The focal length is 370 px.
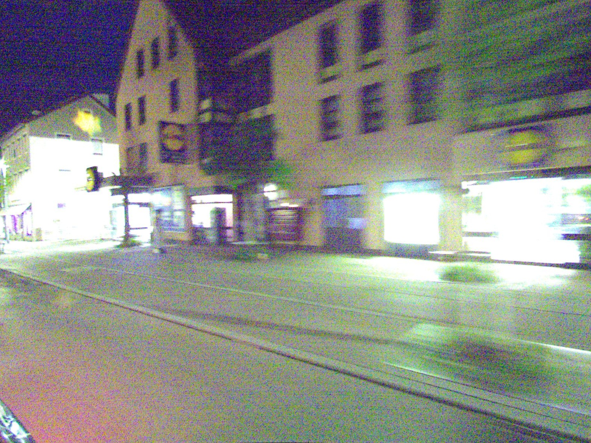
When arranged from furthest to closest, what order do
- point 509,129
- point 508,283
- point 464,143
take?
point 464,143 → point 509,129 → point 508,283

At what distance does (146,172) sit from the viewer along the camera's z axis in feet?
72.4

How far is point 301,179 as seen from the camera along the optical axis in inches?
600

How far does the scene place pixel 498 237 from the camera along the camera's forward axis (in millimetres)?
10437

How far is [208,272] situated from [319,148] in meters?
7.13

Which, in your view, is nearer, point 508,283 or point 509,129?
point 508,283

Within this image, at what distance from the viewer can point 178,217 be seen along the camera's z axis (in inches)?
771

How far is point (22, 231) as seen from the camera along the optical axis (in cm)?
3216

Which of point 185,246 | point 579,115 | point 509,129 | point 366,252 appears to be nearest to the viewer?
point 579,115

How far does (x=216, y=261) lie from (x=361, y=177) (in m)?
5.86

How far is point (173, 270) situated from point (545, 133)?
10.2 meters

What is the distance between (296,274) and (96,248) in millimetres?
14361

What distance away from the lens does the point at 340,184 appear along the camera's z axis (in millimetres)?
14008

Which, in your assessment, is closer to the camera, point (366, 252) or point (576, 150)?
point (576, 150)

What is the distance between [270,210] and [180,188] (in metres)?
6.17

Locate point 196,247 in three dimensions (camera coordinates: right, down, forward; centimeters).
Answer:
(-477, 121, 1761)

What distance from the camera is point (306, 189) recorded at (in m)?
15.1

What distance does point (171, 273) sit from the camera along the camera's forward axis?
981cm

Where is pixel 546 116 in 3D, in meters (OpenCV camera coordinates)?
(6.19, -2.51, 9.27)

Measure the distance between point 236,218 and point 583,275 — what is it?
13.8 m

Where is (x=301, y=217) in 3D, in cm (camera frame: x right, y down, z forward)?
(25, -13, 1528)

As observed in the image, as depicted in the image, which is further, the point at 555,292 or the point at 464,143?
the point at 464,143

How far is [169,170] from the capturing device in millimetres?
20172
